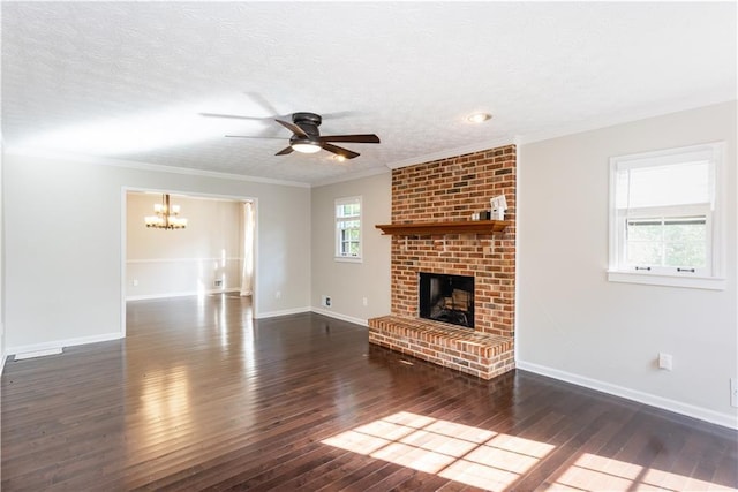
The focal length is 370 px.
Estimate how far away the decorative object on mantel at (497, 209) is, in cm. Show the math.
Endpoints: (499, 194), (499, 220)
Actual size: about 28.9 cm
Size in the image = 220 - 194 = 26 px
Depth = focal length * actual size / size in the image = 370 * 28.9 / 26 = 411.3 cm
